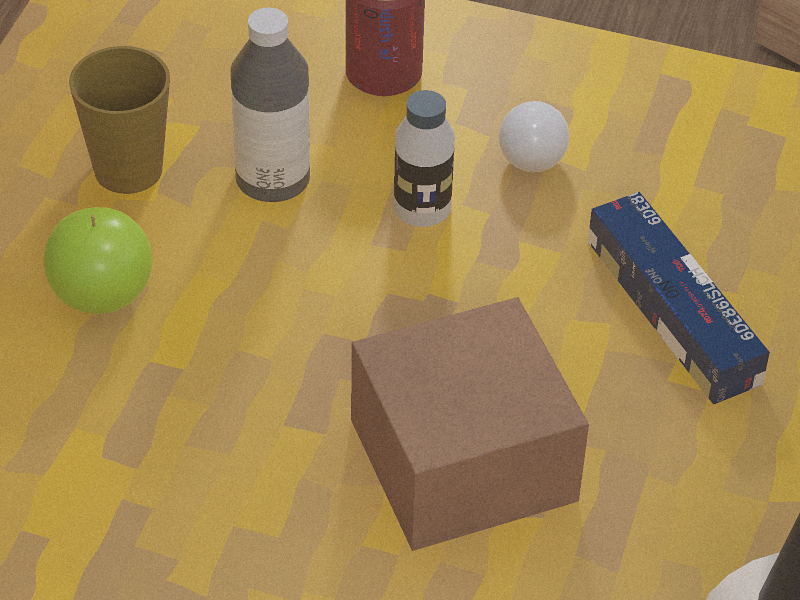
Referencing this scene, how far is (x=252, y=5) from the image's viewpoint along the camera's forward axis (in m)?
1.925

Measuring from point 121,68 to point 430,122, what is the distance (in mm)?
258

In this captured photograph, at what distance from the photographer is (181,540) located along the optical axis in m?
1.541

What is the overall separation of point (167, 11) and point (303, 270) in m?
0.329

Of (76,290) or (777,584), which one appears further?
(76,290)

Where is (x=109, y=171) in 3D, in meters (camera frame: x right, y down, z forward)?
(-0.229, -0.101, 1.748)

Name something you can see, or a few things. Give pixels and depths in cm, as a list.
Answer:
- bottle (424,161): 169.7 cm
- cup (128,133): 170.8 cm

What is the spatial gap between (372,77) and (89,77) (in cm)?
23.8

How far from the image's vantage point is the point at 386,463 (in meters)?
1.544

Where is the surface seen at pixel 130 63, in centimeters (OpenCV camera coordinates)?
(-21.2, -18.6, 174.6)

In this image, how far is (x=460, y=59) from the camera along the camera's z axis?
1884 millimetres

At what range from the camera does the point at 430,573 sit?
5.008ft

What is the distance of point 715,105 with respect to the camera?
185.1 centimetres

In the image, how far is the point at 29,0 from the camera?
192.5 cm

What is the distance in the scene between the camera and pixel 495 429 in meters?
1.499

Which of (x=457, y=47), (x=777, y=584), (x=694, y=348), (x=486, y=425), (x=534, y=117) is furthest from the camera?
(x=457, y=47)

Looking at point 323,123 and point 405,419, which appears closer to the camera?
point 405,419

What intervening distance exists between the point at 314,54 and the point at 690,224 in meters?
0.360
